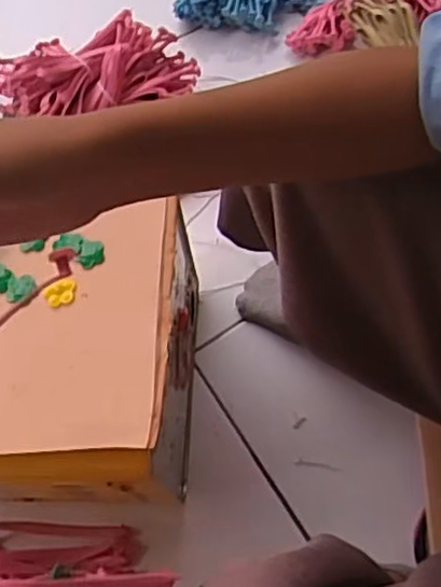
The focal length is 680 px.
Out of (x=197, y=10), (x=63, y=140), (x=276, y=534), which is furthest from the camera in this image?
(x=197, y=10)

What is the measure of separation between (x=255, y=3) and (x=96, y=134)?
0.671m

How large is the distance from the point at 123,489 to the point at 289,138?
47.1 centimetres

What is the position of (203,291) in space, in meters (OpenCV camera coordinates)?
(-0.019, -0.004, 0.781)

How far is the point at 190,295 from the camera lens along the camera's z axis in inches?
28.78

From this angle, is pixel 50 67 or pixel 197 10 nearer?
pixel 50 67

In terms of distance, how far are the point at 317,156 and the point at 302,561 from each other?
22.2 cm

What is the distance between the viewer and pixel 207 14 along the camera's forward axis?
869 millimetres

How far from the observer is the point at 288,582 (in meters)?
0.375

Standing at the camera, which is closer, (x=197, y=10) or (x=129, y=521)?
(x=129, y=521)

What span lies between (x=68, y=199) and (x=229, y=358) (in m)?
0.470

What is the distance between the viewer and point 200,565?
26.14 inches

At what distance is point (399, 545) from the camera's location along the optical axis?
2.161 ft

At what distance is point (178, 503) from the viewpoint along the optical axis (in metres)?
0.685

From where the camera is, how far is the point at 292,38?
0.860m

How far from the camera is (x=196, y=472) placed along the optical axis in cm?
69.7

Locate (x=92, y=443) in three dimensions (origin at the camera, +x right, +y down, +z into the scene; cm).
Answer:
(-8.6, 9.9, 48.1)

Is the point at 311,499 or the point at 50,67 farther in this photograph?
the point at 50,67

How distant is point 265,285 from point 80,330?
10.90 inches

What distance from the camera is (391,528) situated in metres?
0.668

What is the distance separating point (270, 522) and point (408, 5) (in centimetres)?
62.1

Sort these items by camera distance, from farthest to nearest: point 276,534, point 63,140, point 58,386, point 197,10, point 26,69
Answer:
point 197,10, point 26,69, point 276,534, point 58,386, point 63,140

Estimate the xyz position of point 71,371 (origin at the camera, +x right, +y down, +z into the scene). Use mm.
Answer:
(-106, 54, 506)
